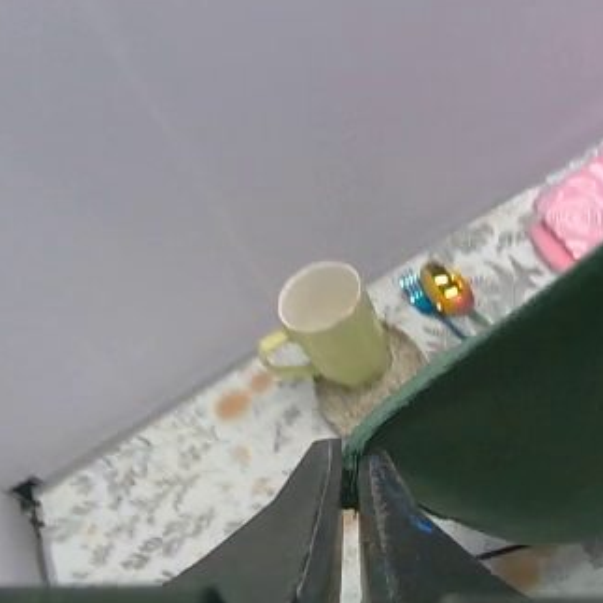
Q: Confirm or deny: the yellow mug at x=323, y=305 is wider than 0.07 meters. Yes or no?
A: yes
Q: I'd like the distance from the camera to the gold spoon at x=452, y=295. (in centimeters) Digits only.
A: 75
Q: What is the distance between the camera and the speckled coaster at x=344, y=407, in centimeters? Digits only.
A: 73
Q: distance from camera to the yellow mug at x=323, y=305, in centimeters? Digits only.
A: 70
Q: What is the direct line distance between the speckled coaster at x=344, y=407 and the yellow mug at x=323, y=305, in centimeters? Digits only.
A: 11
